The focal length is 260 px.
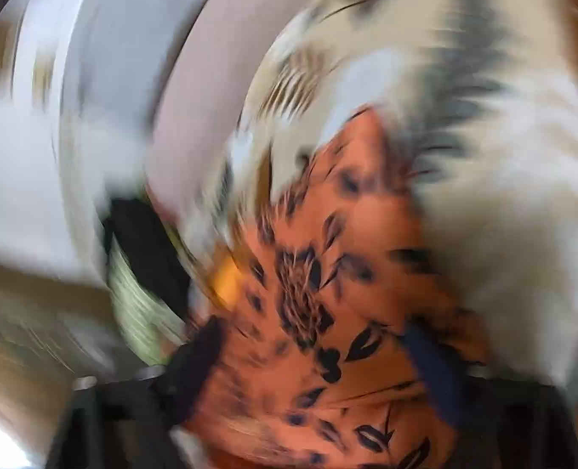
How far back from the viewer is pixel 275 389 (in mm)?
187

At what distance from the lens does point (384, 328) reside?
0.377 ft

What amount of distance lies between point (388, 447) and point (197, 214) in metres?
0.489

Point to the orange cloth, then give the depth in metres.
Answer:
[330, 286], 0.149 metres

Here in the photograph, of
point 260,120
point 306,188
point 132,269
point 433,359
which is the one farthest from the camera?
point 132,269

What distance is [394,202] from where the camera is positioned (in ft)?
0.403

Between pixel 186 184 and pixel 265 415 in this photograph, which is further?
pixel 186 184

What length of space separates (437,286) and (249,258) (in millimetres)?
195

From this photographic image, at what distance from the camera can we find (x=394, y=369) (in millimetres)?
102

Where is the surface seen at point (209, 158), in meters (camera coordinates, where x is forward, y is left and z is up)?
(0.451, 0.146, 0.139)

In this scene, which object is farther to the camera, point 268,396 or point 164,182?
point 164,182

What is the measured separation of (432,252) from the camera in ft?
0.363

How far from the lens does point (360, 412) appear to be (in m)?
0.113

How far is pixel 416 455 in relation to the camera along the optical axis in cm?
7.7

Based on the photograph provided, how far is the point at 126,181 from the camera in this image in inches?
31.13

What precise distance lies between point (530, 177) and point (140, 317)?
76.8cm

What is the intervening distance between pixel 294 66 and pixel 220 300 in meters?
0.318

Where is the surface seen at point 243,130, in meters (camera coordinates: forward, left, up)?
(0.375, 0.072, 0.159)
